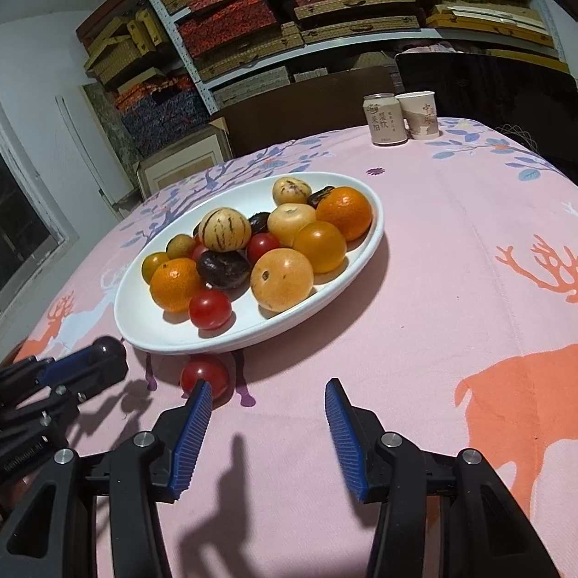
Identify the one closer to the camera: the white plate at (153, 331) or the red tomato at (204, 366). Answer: the red tomato
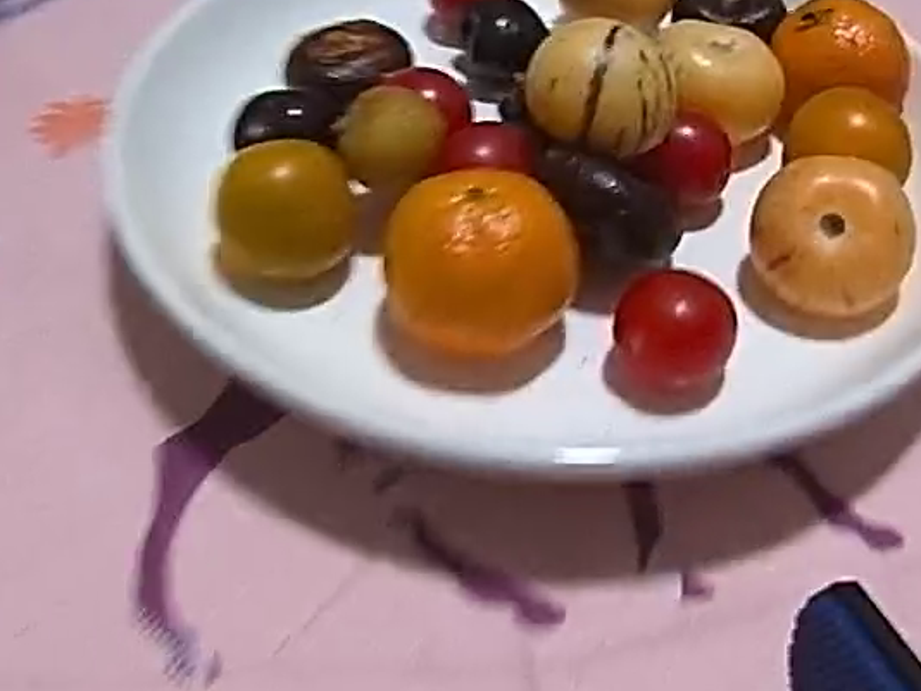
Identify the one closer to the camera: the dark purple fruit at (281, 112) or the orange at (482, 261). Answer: the orange
